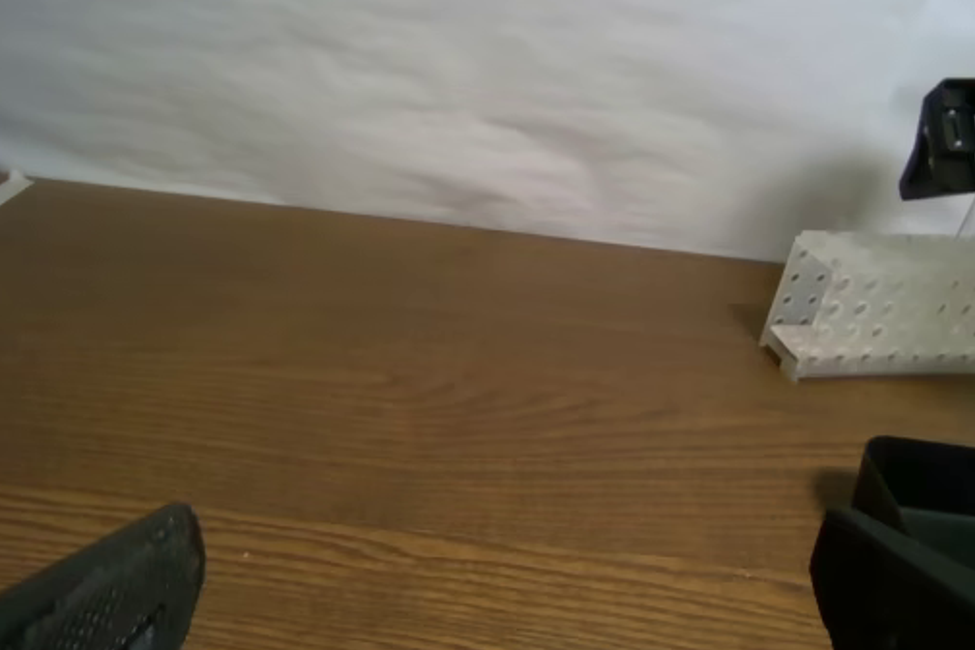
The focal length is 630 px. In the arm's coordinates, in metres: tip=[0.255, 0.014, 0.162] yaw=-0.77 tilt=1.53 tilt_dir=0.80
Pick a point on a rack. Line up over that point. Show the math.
Rack: pixel (904, 302)
Spot straight below the gripper: below the picture
Gap right in the picture: about 0.271 m
Gap up in the picture: about 0.335 m
Picture right, in the arm's axes = (cos(yaw), sin(yaw)) = (cos(-0.77), sin(-0.77)) = (0.718, -0.696)
Picture up, in the arm's axes = (-sin(yaw), cos(yaw)) = (0.696, 0.718)
Move = gap right * picture right + gap up * picture up = 0.271 * (0.718, -0.696) + 0.335 * (0.696, 0.718) = (0.428, 0.052) m
New position = tip + move = (0.255, 0.014) + (0.428, 0.052) = (0.683, 0.066) m
Distance to move = sqrt(0.428^2 + 0.052^2) = 0.431 m
Lined up already (within 0.02 m)? 0.431 >= 0.02, so no
